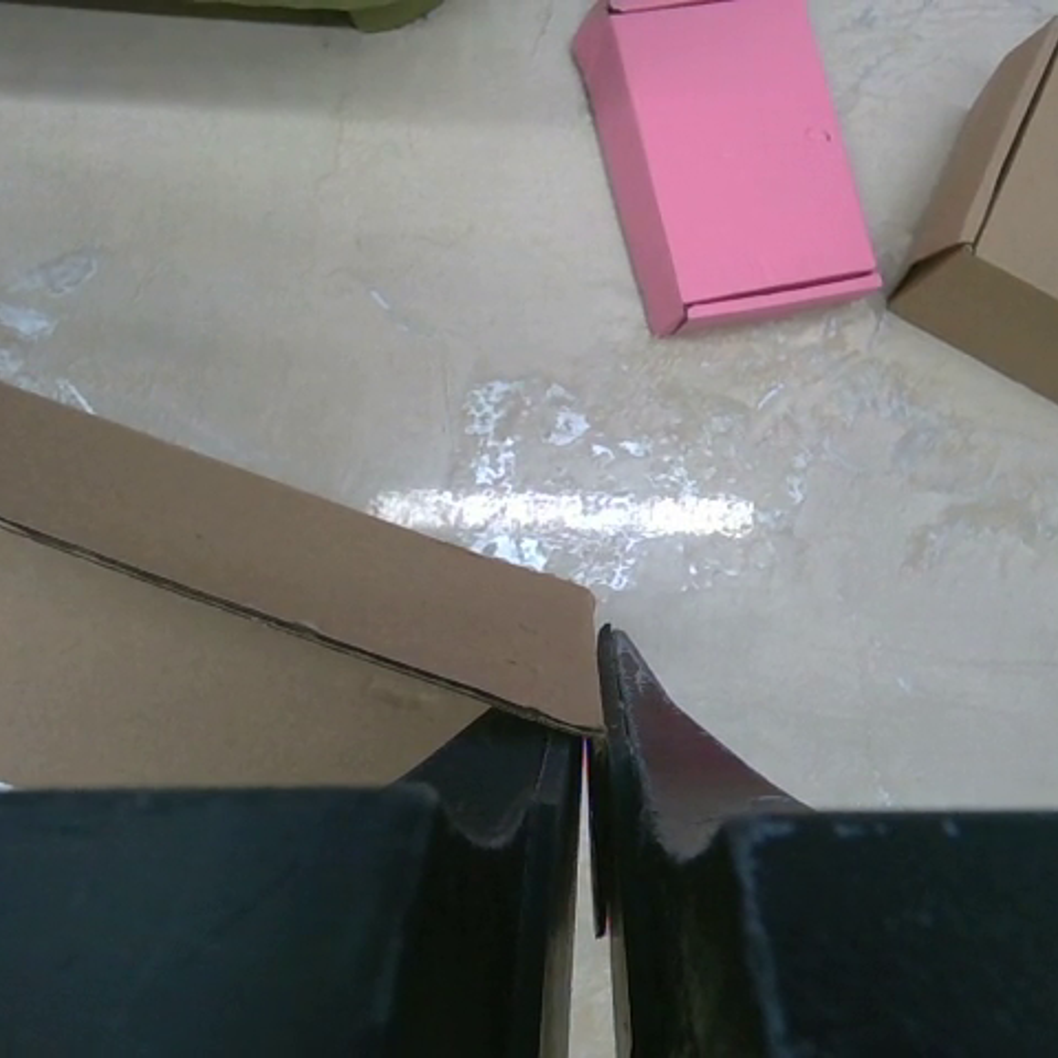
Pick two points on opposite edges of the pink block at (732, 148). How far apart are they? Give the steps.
Physical span: about 9.1 cm
Edges: (612, 182), (837, 120)
Span in the image = sqrt((837 - 612)^2 + (182 - 120)^2) = 233 px
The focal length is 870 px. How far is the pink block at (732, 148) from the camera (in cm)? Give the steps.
Distance = focal length * physical span / span in the image = 870 * 9.1 / 233 = 34.0 cm
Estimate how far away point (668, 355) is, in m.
0.348
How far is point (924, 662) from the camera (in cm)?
35.2
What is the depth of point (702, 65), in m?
0.333
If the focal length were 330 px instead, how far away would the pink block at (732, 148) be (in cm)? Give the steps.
Distance = focal length * physical span / span in the image = 330 * 9.1 / 233 = 12.9 cm
